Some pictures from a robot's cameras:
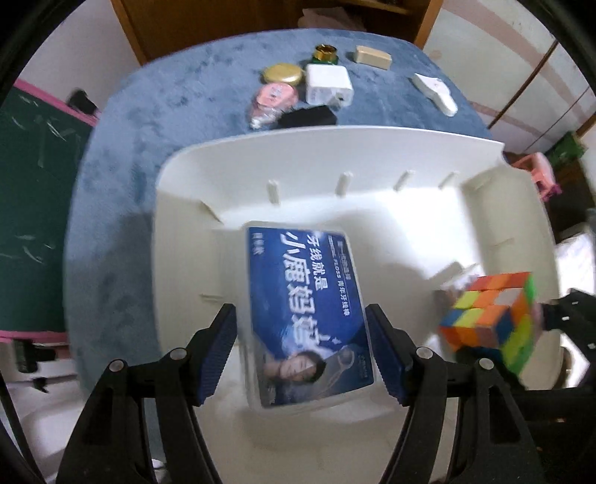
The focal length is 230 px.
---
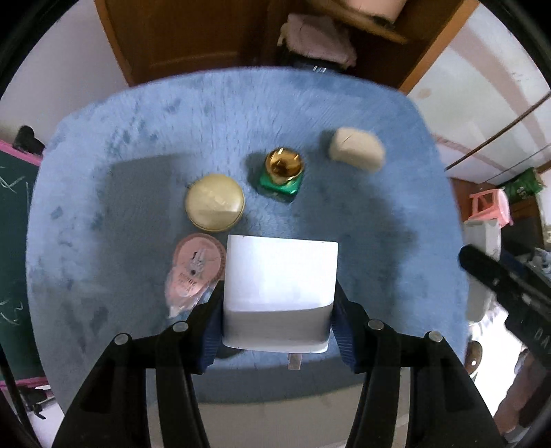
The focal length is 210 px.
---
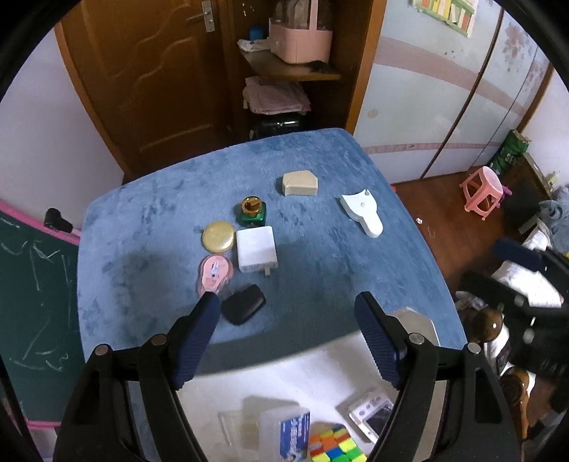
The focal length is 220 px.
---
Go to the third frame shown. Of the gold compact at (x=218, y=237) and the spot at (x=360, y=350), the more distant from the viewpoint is the gold compact at (x=218, y=237).
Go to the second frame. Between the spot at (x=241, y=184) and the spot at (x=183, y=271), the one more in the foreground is the spot at (x=183, y=271).
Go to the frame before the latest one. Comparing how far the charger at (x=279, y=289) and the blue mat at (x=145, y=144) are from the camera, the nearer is the charger.
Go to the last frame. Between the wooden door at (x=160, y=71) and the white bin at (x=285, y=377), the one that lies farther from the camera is the wooden door.
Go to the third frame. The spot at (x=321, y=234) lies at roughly 334 millimetres from the camera.
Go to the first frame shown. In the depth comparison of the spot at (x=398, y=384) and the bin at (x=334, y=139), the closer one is the spot at (x=398, y=384).
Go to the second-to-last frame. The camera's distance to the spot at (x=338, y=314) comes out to 89 millimetres.
